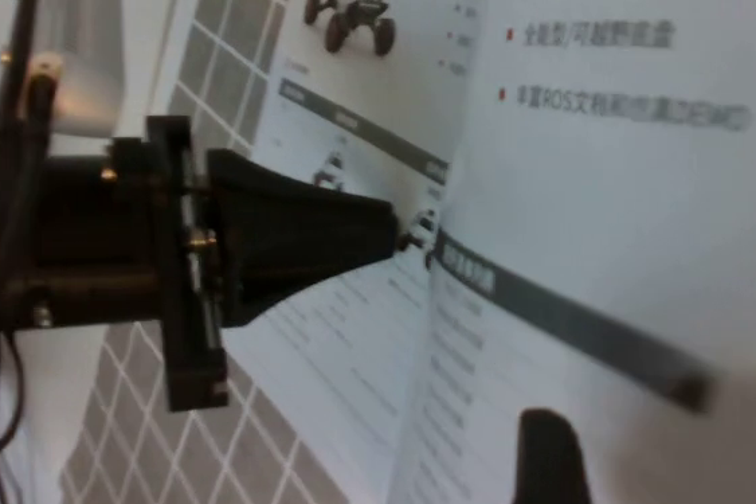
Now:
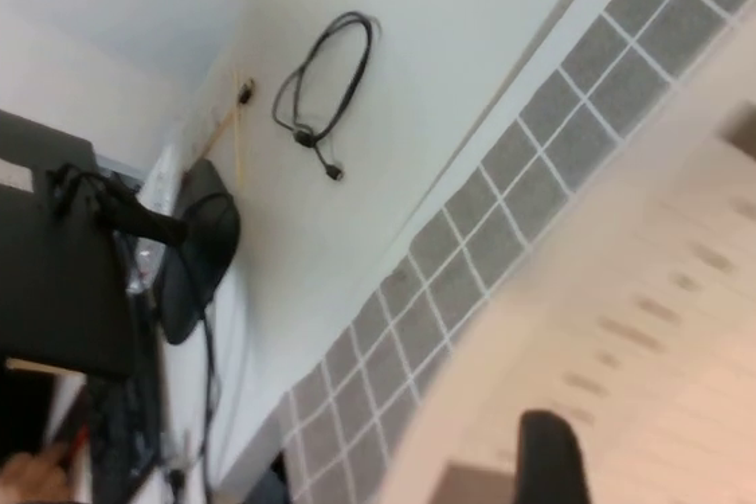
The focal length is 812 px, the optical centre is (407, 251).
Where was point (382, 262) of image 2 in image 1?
hidden
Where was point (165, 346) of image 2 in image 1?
out of view
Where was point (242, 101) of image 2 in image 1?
out of view
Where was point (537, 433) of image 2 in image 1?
on the gripper
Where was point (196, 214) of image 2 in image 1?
out of view
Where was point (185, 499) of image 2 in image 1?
out of view
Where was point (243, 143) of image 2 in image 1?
out of view
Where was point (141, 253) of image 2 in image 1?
out of view
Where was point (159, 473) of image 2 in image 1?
out of view
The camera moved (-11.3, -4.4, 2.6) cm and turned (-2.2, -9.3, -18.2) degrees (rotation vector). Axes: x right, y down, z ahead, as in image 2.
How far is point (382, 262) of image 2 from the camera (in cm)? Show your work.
In image 1: hidden, so can't triangulate
Depth by eye ≈ 61.1 cm
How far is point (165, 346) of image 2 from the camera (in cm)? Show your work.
In image 1: out of view, so can't triangulate
Depth by eye ≈ 93.7 cm
